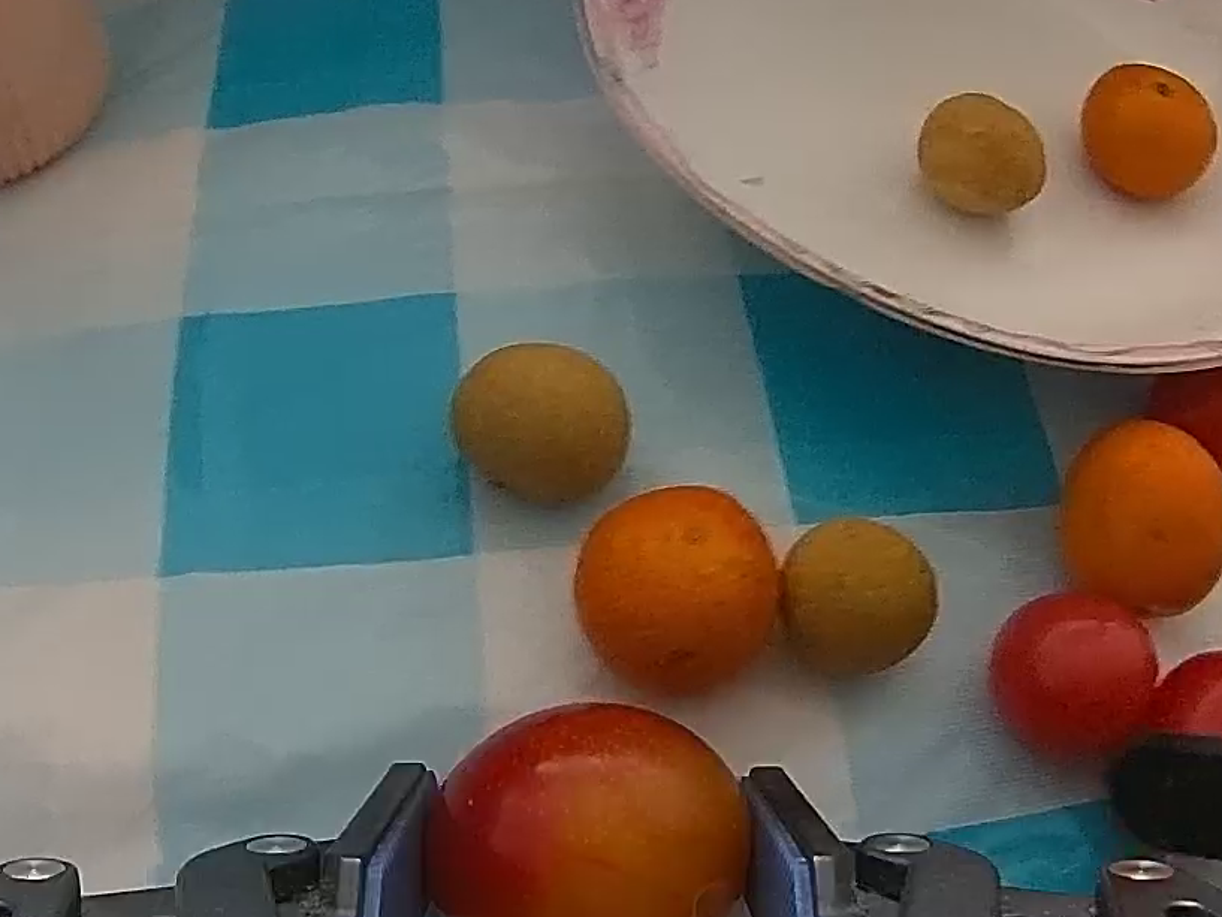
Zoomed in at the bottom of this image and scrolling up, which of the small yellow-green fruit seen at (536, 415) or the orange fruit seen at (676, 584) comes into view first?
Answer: the orange fruit
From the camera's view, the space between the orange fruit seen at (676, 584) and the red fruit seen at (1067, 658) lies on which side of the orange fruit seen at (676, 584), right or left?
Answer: right
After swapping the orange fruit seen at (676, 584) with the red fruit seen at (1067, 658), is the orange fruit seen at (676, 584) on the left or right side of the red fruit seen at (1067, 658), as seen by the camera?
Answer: right
